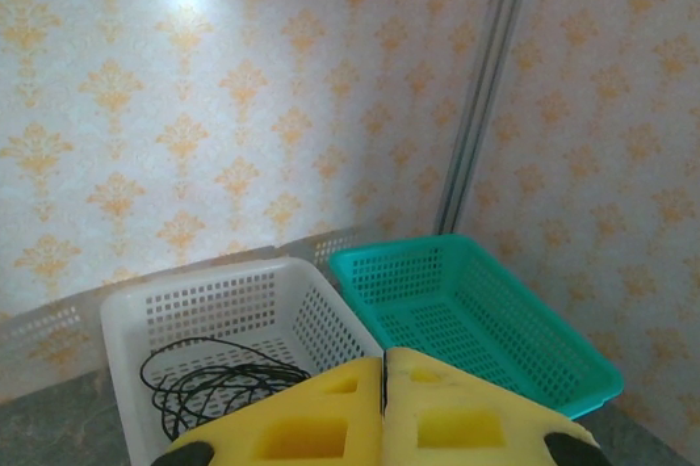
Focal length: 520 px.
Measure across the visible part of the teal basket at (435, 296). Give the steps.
Real size ~ 38.8 cm
Opposite edges: (332, 258), (608, 361)
Size in the image = sqrt((608 - 332)**2 + (361 - 258)**2) = 295 px
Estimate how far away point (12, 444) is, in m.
0.523
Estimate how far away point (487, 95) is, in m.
0.856
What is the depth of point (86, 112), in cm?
51.0
